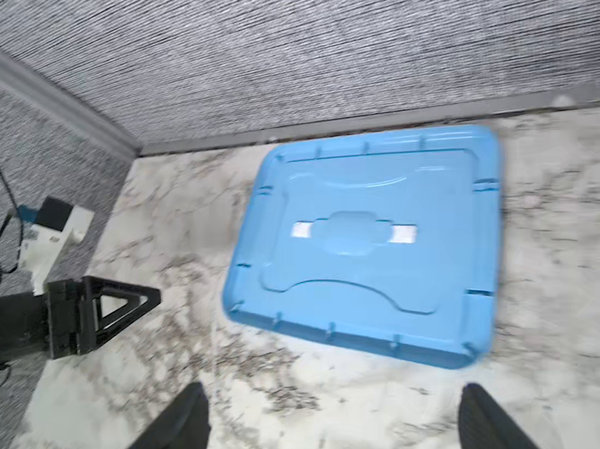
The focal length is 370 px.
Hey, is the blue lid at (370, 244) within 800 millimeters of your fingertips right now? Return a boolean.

True

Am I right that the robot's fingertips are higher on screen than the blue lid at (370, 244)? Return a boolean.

False

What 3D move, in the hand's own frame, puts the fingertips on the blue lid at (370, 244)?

46 millimeters to the right, 153 millimeters down, 295 millimeters forward

